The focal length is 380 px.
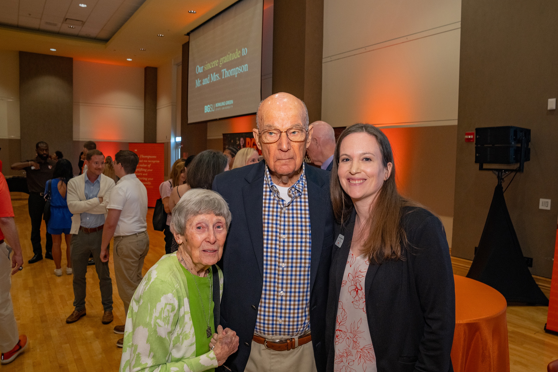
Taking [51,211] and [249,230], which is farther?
[51,211]

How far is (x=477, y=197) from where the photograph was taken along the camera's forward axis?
5.10m

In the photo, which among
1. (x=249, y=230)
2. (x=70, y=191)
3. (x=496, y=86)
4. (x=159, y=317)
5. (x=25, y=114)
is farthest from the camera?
(x=25, y=114)

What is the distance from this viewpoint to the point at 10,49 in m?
13.3

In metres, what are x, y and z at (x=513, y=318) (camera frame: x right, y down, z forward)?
(2.56, 1.45, 4.14)

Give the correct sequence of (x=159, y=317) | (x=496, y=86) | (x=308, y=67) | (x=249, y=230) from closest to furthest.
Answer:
(x=159, y=317), (x=249, y=230), (x=496, y=86), (x=308, y=67)

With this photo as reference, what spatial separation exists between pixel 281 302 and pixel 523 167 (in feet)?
14.2

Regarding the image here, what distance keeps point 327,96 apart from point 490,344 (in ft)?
19.1

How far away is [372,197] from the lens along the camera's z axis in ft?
4.74

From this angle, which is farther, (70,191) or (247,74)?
(247,74)

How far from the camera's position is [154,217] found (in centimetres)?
388

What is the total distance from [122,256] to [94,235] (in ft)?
2.24

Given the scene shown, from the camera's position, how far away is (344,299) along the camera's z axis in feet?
4.73

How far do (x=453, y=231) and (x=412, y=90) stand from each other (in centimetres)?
217

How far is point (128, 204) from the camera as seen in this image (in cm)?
357

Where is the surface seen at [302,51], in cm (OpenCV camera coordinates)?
(43, -243, 701)

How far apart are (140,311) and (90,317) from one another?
3.55 m

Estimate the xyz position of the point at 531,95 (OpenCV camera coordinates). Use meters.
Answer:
(3.02, -1.09, 4.55)

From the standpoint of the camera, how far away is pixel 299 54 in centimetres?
708

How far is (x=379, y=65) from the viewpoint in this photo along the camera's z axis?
6.25 m

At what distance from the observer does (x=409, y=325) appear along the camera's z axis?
1.32 metres

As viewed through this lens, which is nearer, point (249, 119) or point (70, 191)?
point (70, 191)

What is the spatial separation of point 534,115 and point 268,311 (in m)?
4.51
